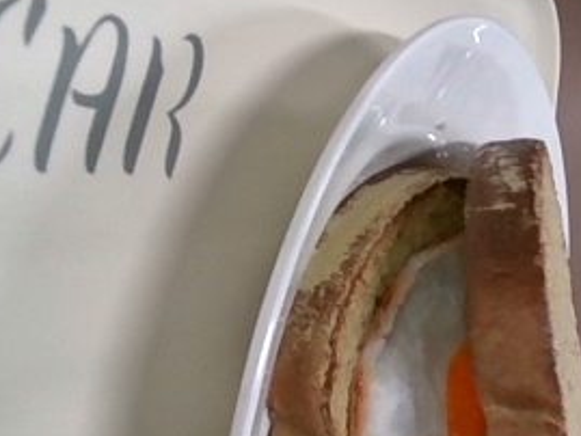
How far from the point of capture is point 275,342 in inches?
6.11

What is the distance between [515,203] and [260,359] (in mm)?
79

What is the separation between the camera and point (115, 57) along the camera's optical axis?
0.17 m

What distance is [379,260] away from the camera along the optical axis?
19.2 centimetres

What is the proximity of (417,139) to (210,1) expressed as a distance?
7.2 cm

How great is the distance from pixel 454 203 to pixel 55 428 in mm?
109

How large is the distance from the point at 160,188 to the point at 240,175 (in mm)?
27

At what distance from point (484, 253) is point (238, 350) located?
0.07 metres

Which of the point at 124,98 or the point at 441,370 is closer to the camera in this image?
the point at 124,98

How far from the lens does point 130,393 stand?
0.585 ft

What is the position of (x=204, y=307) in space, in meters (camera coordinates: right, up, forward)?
(-0.019, -0.021, 0.196)

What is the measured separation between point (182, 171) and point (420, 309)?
0.07m

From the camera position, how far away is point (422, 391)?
20.6 cm

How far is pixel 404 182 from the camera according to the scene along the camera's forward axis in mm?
207

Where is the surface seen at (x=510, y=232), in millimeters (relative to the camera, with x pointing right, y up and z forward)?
(52, -3, 193)

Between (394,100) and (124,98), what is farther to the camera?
(394,100)

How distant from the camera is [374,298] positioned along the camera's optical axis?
0.625 feet

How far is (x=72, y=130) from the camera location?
159 millimetres

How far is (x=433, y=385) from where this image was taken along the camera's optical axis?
209 mm

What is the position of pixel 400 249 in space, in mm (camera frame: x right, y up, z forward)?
(27, -8, 199)
